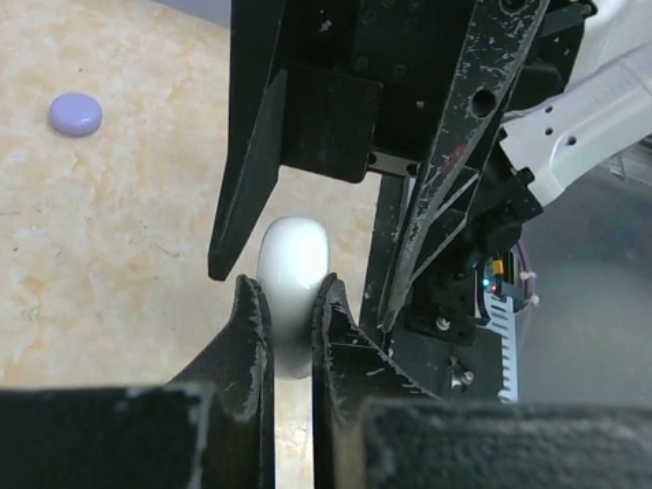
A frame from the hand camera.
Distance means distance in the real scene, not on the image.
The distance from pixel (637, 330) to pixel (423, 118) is 51.2 centimeters.
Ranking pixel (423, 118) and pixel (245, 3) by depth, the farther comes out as pixel (423, 118).
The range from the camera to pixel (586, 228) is 67.7 centimeters.
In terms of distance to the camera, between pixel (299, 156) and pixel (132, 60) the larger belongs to pixel (132, 60).
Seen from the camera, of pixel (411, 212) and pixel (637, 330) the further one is pixel (637, 330).
